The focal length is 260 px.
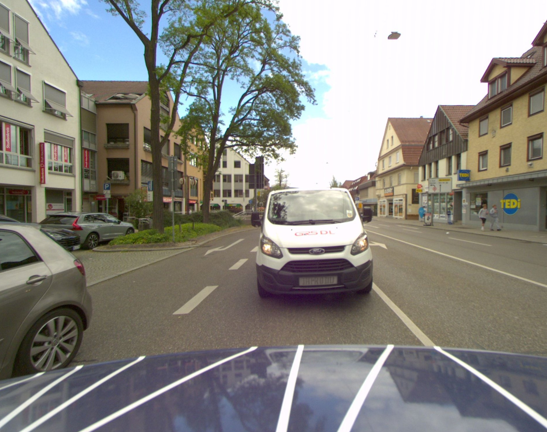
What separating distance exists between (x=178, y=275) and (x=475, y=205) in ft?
72.7

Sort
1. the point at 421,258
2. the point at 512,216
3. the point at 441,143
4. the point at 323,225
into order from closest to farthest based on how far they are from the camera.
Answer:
1. the point at 323,225
2. the point at 421,258
3. the point at 512,216
4. the point at 441,143

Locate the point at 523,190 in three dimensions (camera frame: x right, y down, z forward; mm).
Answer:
(15543, -1579, 14806)

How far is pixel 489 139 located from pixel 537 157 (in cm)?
448

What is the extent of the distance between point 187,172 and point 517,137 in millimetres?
34692

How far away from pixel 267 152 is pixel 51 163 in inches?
608

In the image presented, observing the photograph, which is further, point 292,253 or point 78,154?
point 78,154

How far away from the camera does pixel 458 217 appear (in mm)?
22183

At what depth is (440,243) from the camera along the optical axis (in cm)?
1066

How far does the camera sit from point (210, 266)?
836 cm

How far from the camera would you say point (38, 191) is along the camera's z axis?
19.8m

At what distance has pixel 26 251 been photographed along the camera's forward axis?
2820 mm

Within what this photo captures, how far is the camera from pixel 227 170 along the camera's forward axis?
6104 cm

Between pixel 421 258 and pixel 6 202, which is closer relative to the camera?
pixel 421 258

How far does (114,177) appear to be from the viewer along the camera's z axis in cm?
2643

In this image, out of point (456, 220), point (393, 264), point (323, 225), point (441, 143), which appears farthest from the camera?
point (441, 143)

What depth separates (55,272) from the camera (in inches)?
118

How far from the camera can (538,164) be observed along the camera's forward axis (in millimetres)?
13749

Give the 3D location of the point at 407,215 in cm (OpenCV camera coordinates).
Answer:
(1757, -9, 3287)

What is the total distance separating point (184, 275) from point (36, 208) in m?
18.3

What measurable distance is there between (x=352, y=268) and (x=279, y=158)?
18830mm

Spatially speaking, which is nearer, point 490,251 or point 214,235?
point 490,251

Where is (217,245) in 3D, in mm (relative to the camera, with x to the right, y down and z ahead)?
(-2662, 1432, 13341)
